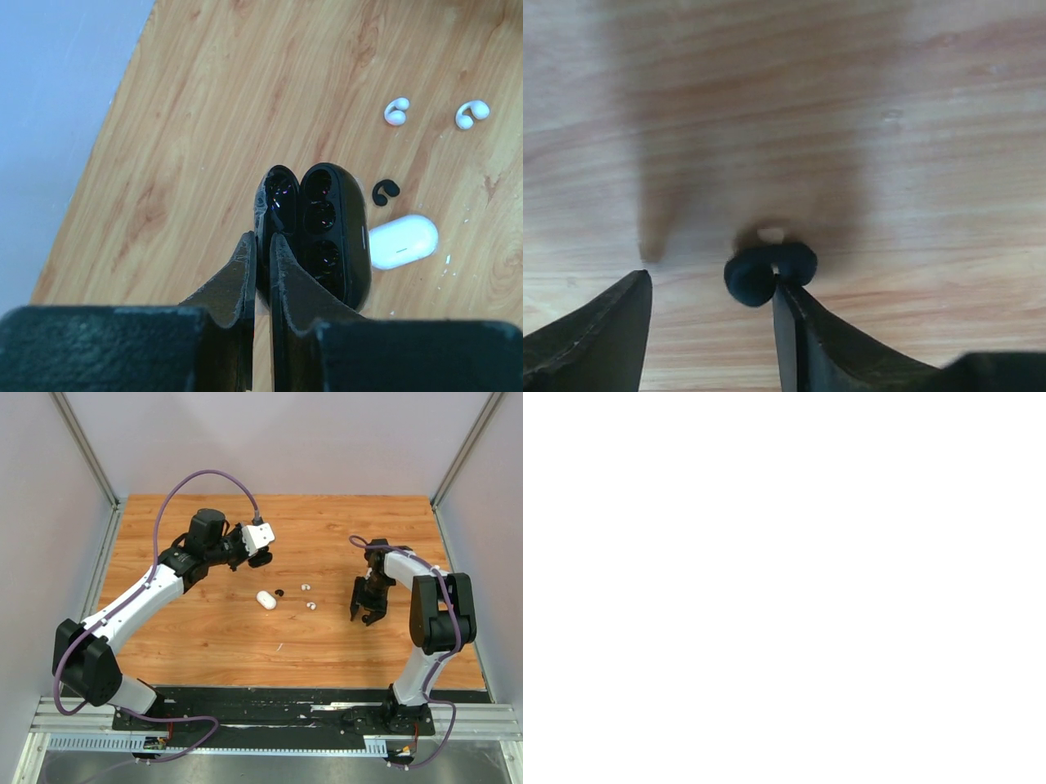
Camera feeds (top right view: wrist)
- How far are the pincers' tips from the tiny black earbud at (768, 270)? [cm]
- 2.2 centimetres
